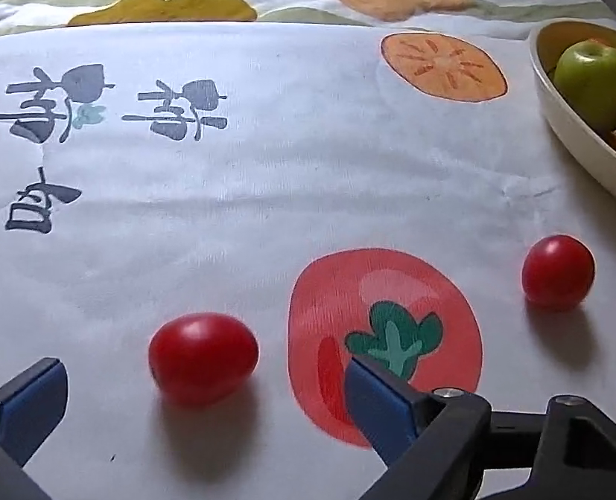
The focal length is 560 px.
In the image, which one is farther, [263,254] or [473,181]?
[473,181]

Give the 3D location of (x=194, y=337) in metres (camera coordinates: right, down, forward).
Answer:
(-0.034, 0.027, 0.164)

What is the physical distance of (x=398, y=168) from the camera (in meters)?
0.262

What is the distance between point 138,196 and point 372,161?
11.0 cm

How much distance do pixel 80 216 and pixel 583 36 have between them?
0.348 meters

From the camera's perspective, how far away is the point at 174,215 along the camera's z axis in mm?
225

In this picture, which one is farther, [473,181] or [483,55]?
[483,55]

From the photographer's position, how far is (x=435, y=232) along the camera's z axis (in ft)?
0.784

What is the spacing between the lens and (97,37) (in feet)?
1.010

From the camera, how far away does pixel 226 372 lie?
0.164 m

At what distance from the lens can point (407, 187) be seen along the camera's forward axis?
25.5 centimetres

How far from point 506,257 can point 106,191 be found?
17.8cm

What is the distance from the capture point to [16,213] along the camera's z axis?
0.214 m

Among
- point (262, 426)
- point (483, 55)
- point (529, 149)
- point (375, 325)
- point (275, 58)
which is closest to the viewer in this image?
point (262, 426)

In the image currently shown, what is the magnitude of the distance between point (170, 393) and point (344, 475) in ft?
0.201

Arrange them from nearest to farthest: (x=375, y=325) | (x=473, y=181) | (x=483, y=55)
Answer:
(x=375, y=325) → (x=473, y=181) → (x=483, y=55)

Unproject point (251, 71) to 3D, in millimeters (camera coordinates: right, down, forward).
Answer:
(-30, -100, 299)

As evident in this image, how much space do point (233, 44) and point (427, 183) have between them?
0.481 ft

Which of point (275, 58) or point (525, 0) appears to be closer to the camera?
point (275, 58)

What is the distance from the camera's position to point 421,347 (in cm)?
20.2

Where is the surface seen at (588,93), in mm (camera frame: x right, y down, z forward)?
(158, -83, 270)

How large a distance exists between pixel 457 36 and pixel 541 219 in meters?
0.170

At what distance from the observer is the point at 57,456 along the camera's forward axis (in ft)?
0.511
